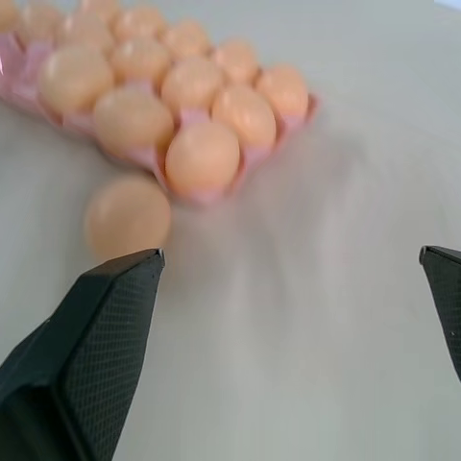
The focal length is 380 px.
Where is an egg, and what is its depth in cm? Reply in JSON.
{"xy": [128, 218], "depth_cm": 17.7}
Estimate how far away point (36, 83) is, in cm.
23.2
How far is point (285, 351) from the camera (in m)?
0.167
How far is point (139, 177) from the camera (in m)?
0.230
